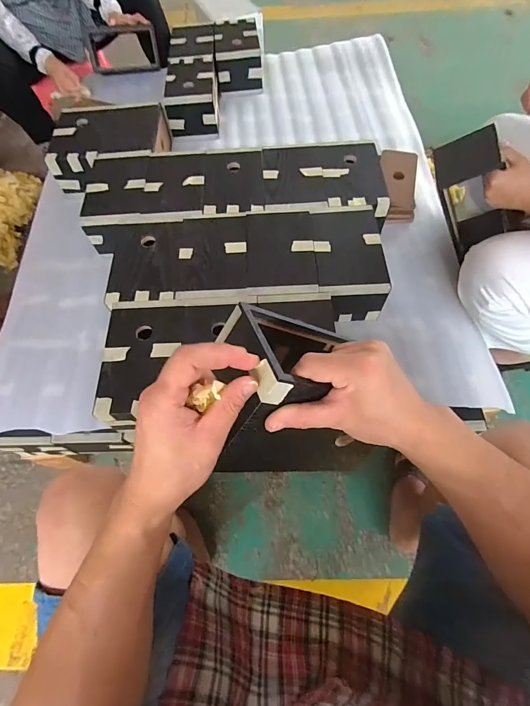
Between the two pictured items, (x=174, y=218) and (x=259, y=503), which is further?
(x=259, y=503)

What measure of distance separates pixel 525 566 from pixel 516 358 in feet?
2.470

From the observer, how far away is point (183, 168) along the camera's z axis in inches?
33.37

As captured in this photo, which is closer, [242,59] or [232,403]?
[232,403]

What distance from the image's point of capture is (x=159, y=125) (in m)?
0.964

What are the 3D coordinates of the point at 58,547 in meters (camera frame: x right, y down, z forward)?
(-0.200, 0.189, 0.345)

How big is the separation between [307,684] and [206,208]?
806mm

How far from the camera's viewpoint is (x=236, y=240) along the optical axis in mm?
730

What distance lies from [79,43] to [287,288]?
144.1 centimetres

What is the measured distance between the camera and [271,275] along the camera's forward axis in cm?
68.9

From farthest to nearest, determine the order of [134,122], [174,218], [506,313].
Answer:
[134,122] > [174,218] > [506,313]

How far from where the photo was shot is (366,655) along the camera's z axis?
404 millimetres

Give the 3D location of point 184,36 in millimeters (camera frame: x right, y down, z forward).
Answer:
(-268, -1052, 1179)

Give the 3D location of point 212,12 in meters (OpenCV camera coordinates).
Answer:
(-0.197, -1.279, 1.334)

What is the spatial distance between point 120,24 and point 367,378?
159.1 cm

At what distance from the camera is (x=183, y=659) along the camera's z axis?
1.136ft

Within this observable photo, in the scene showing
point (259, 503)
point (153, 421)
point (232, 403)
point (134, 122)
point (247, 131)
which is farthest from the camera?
point (247, 131)

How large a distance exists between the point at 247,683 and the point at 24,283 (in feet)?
2.858

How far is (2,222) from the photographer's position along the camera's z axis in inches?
45.47

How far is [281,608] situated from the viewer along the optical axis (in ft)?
1.471

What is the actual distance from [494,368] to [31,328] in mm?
987

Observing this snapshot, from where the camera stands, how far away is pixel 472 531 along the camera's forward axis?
317 mm

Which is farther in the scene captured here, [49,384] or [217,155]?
[217,155]
